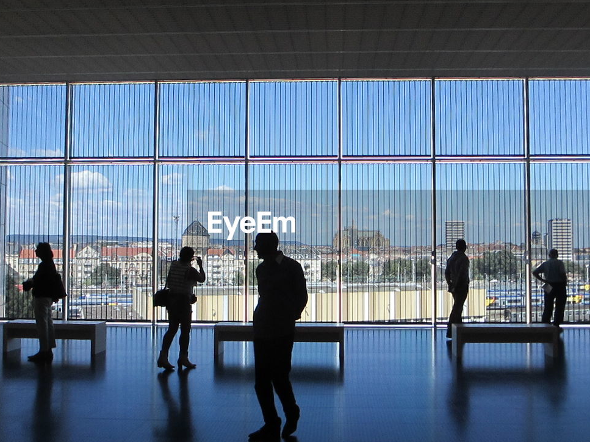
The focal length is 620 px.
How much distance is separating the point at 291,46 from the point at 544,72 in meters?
4.81

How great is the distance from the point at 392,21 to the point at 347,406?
5834 millimetres

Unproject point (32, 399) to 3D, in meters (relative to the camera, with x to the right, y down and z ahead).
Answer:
(-2.47, 1.68, 5.88)

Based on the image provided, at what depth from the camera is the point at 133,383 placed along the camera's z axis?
6652mm

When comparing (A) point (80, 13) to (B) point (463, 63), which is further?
(B) point (463, 63)

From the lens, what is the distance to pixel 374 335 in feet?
35.6

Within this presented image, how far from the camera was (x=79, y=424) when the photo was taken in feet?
16.6

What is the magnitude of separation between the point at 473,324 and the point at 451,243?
3.29 meters

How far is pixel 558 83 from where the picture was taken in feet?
38.9

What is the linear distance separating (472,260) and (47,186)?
27.8 feet

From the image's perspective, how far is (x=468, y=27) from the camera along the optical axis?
30.4 ft

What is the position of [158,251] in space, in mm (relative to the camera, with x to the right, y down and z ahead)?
(-2680, 599, 12250)

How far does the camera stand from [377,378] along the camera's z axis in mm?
6903

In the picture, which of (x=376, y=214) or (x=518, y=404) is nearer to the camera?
(x=518, y=404)

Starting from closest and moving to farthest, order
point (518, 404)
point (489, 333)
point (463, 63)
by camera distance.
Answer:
1. point (518, 404)
2. point (489, 333)
3. point (463, 63)

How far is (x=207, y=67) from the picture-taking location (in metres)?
11.3

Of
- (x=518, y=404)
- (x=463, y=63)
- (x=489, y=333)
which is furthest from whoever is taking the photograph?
(x=463, y=63)

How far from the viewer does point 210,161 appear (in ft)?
39.9

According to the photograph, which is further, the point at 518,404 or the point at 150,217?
the point at 150,217

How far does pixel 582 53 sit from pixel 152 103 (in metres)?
7.88

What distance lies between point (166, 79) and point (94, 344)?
5829 mm

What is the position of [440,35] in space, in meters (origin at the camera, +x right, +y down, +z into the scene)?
(2.25, -2.87, 9.62)

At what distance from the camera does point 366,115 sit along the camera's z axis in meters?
12.0
